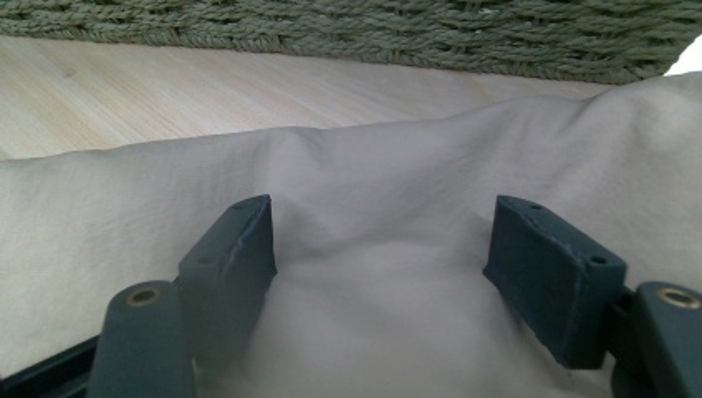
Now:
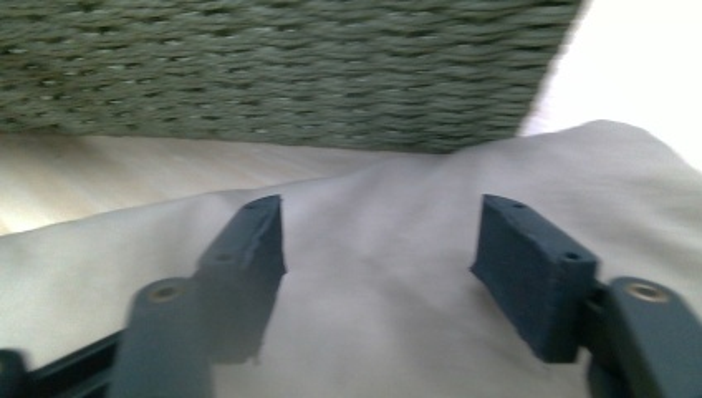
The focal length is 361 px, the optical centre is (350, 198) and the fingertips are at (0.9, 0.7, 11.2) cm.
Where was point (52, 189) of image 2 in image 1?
[62, 114]
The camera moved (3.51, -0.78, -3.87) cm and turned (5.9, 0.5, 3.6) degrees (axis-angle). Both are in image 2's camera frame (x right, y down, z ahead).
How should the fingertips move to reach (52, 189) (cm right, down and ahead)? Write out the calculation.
In image 1: (62, 114)
Lens distortion: small
Corrected for the turn = (62, 114) rotated by (-5.9, -0.5, -3.6) degrees = (58, 170)
Parallax in y = 170 - 189 = -19 px
Pixels from centre = 170 - 198 = -28 px
Depth = (focal length * move down - pixels from centre * move ahead) / parallax = (361 * (-0.78) - (-28) * (-3.87)) / (-19) = (-281.58 - 108.36) / (-19) = -389.94 / (-19) = 20.5 cm
Right of the camera: about -17.1 cm
Down from the camera: about -0.5 cm
Offset = (right, down, depth) - fingertips = (-17.1, -0.5, 20.5) - (0.9, 0.7, 11.2) = (-18.0, -1.2, 9.3) cm
Would the fingertips close on that exact spot? no
